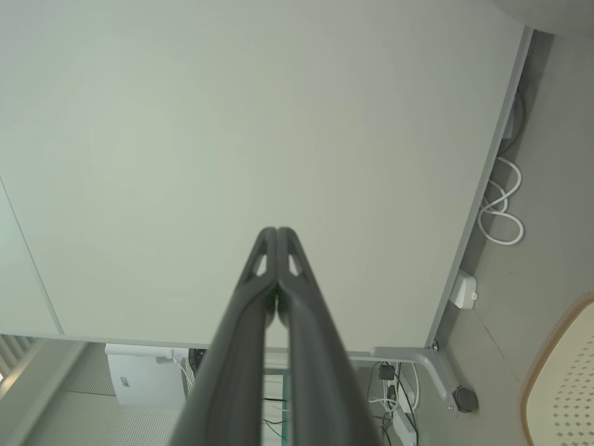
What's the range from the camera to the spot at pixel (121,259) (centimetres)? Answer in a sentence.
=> Looking through the camera, the spot at pixel (121,259) is about 80.0 cm away.
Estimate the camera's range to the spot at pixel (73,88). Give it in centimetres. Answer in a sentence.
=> The estimated depth of the spot at pixel (73,88) from the camera is 58.8 cm.
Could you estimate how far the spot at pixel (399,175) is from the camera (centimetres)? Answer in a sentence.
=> Along the camera's viewing axis, the spot at pixel (399,175) is 70.3 cm out.
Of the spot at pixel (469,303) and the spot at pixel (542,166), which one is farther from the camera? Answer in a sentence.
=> Depth comparison of the spot at pixel (542,166) and the spot at pixel (469,303): the farther is the spot at pixel (469,303).
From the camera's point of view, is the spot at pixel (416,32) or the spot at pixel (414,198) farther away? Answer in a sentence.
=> Of the spot at pixel (414,198) and the spot at pixel (416,32), the one farther from the camera is the spot at pixel (414,198).
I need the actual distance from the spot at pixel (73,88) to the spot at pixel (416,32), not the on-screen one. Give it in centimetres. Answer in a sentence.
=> The vector from the spot at pixel (73,88) to the spot at pixel (416,32) has a length of 69.3 cm.
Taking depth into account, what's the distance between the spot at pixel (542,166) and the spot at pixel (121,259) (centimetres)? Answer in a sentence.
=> A straight line from the spot at pixel (542,166) to the spot at pixel (121,259) would be 102.4 cm long.
